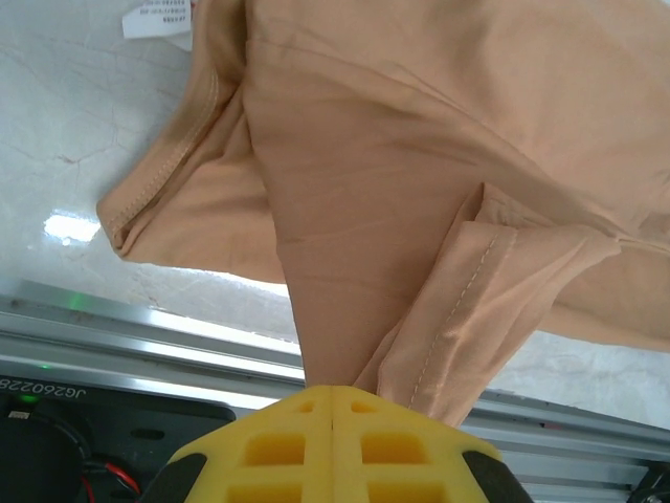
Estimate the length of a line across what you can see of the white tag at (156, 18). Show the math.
True size: about 2.4 cm
Edges: (123, 20), (191, 16)
Size in pixels = sqrt((191 - 123)^2 + (20 - 16)^2) = 68 px
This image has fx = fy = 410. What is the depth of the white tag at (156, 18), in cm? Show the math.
Distance from the camera = focal length * true size / size in pixels = 410 * 2.4 / 68 = 14.5 cm
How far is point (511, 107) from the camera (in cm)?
20.1
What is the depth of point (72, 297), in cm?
19.1
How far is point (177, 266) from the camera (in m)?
0.187
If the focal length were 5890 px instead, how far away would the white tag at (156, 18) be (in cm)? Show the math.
Distance from the camera = focal length * true size / size in pixels = 5890 * 2.4 / 68 = 207.9 cm
